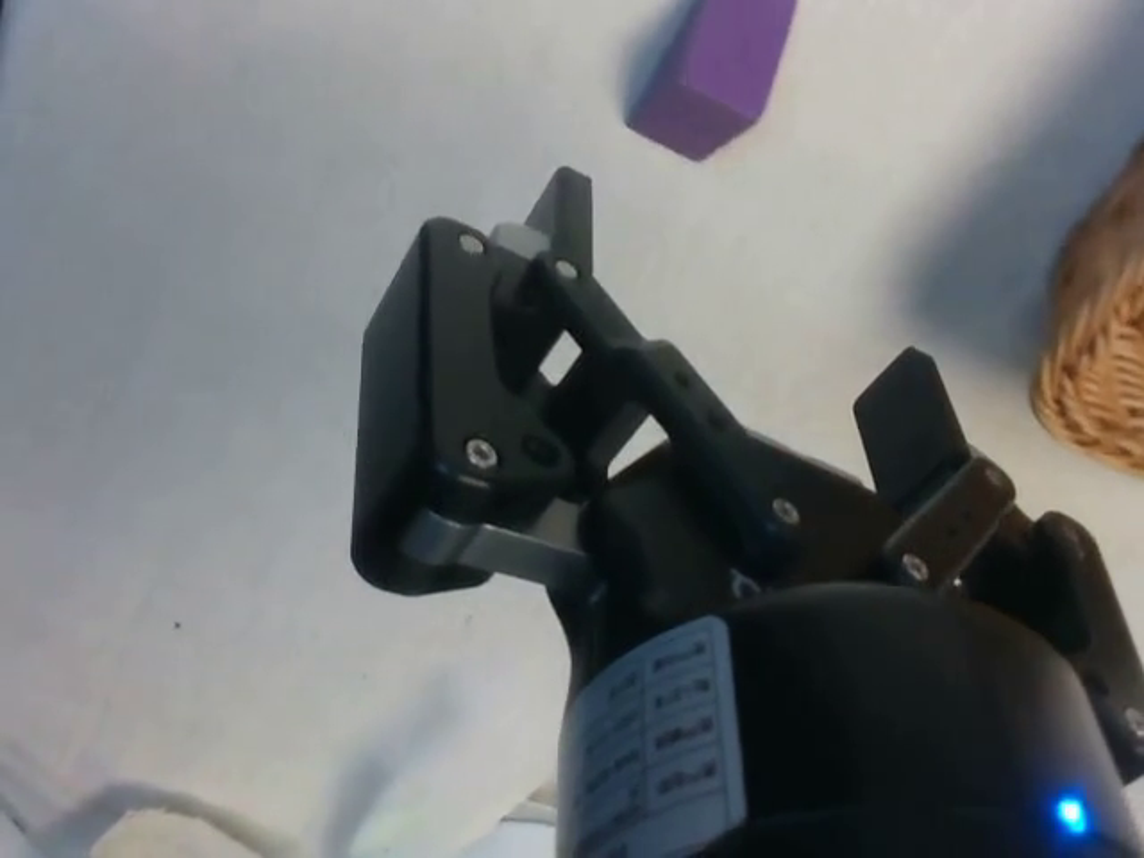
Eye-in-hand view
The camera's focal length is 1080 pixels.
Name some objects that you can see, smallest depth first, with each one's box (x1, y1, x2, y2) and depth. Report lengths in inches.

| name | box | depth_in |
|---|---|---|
| purple block | [629, 0, 797, 161] | 12.7 |
| brown wicker basket | [1033, 145, 1144, 475] | 14.5 |

